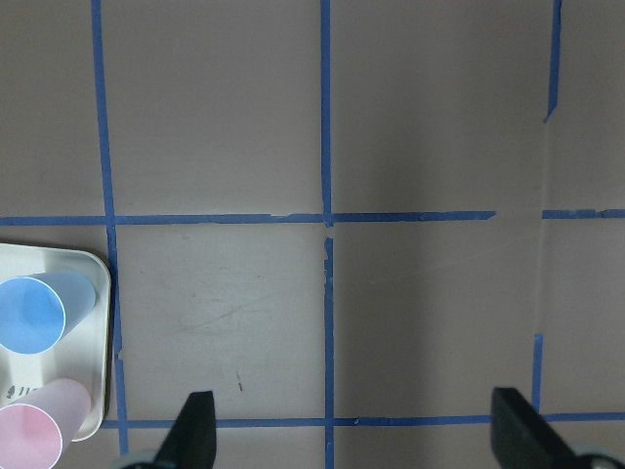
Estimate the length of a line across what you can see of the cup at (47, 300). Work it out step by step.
Actual size ≈ 7.5 cm
Edges: (47, 273), (47, 350)
Size in the image = 350 - 273 = 77 px
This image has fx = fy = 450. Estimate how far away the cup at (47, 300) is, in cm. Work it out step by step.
Distance from the camera = focal length · actual size / size in the image = 450 · 7.5 / 77 = 43.8 cm
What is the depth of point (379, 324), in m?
0.515
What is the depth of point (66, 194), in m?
0.494
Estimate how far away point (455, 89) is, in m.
0.484
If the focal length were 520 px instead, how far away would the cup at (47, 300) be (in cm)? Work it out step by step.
Distance from the camera = focal length · actual size / size in the image = 520 · 7.5 / 77 = 50.6 cm
